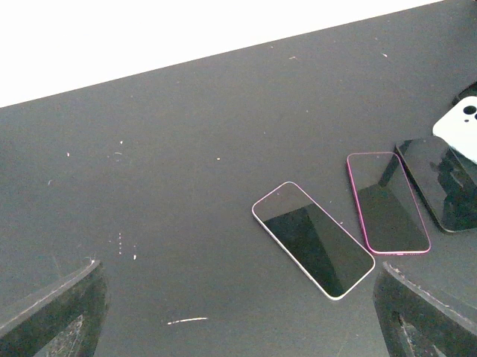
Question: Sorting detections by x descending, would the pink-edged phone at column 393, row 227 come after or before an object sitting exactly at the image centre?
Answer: before

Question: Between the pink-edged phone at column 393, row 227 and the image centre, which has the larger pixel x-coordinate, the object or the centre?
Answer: the object

